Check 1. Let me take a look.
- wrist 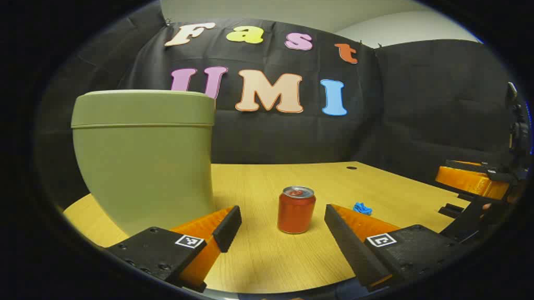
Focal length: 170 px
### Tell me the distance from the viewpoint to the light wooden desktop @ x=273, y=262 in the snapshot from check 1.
About 7.5 inches.

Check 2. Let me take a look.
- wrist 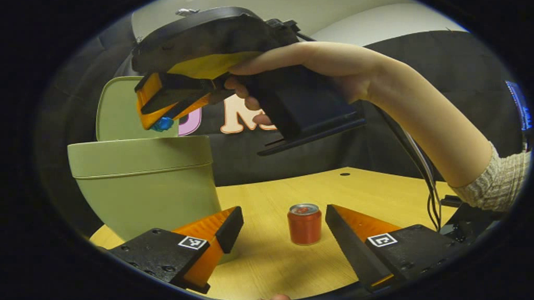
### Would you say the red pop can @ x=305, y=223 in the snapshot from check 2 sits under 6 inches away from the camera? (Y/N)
N.

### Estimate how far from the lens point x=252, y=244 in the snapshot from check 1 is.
About 9.2 inches.

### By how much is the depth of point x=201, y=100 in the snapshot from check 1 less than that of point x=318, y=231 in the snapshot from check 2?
3.0 inches.

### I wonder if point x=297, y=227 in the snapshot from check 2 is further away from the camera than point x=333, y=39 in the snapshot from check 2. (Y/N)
N.

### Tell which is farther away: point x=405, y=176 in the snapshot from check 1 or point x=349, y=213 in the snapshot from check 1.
Point x=405, y=176 in the snapshot from check 1.

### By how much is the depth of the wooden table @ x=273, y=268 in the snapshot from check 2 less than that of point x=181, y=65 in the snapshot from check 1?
19.9 inches.

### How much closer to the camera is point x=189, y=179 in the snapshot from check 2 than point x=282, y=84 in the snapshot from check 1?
24.4 inches.

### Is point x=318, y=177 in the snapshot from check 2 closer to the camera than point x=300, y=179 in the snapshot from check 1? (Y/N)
N.

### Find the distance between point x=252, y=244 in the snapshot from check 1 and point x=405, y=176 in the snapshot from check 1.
About 34.8 inches.

